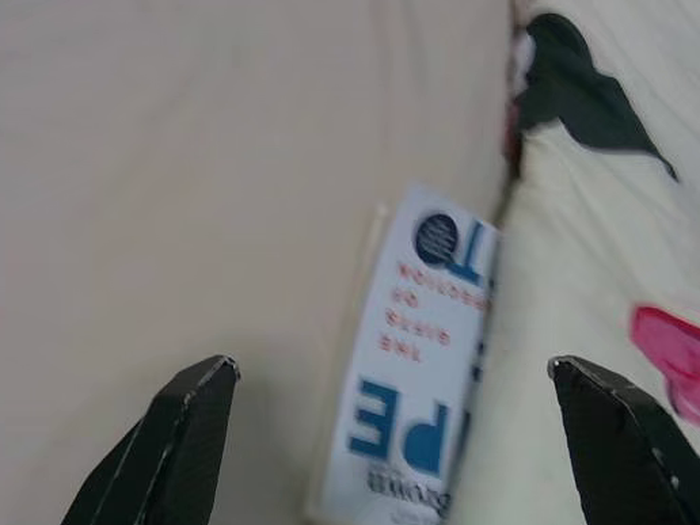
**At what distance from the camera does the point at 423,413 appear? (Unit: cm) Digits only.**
31.0

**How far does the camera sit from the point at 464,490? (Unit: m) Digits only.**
0.272

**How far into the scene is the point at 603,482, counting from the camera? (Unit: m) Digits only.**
0.089

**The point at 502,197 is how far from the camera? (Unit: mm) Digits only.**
404

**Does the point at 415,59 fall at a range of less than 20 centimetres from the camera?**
no

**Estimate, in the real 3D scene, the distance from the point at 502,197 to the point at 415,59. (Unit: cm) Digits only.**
14.7

